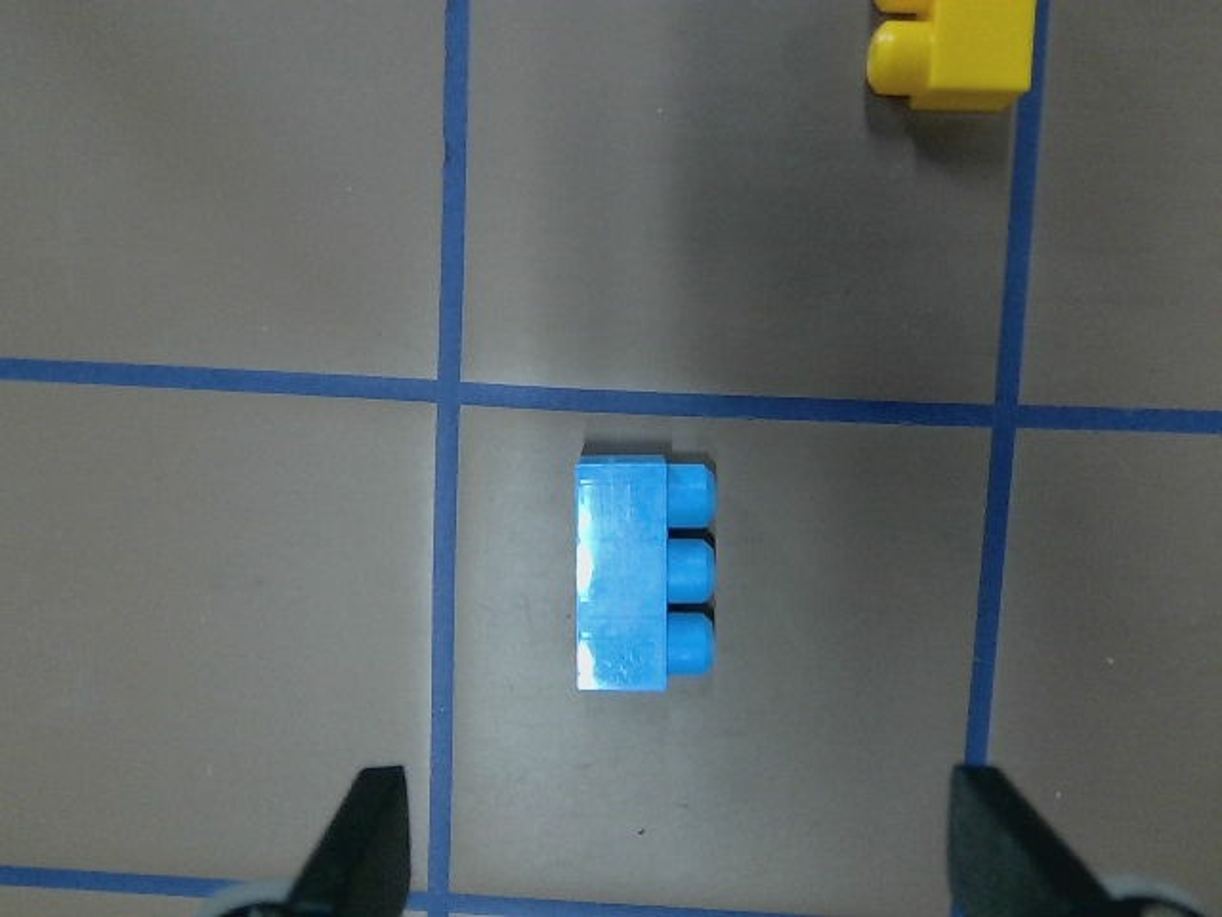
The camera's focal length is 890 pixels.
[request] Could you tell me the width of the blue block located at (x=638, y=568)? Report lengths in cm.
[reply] Close to 5.7 cm.
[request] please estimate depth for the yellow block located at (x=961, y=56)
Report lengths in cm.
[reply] Looks like 33.5 cm.
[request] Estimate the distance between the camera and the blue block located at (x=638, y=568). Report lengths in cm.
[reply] The blue block located at (x=638, y=568) sits about 36.1 cm away.
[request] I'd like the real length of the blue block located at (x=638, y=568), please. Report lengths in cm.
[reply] I'd say 9.7 cm.
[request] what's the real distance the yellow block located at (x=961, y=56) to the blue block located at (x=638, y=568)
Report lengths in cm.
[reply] Somewhere around 23.3 cm.
